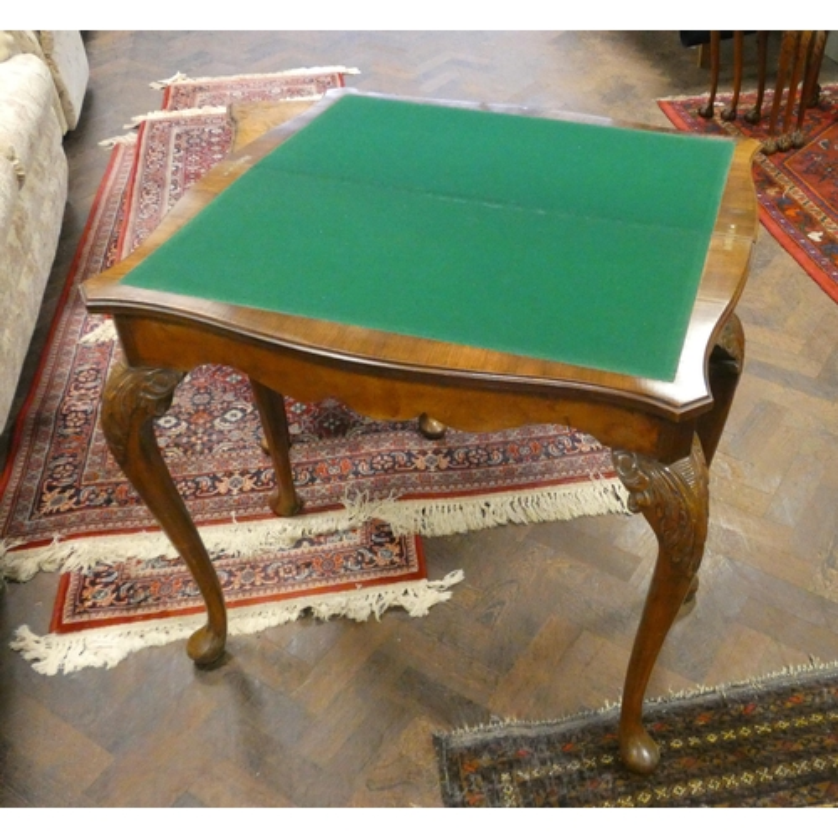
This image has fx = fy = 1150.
**For this image, determine the depth of the walnut card table at pixel [456, 307]. Roughly is fine.**
approximately 1.6 m

**How far away from the viewer does the cabriole leg at pixel [671, 577] sit? Roughly is fine.**
approximately 1.6 m

**Work out how far pixel [476, 212] is from the camera's viewpoint. Roughly is fine.**
approximately 1.8 m

**Pixel [314, 155] or pixel [310, 374], which one's closer?**
pixel [310, 374]

**is the camera less than 0.9 m away from pixel [682, 490]
True or false?**
false

**How far are the walnut card table at pixel [456, 307] and the cabriole leg at pixel [671, 577] from each other? Roughly is fine.**
approximately 0.5 m

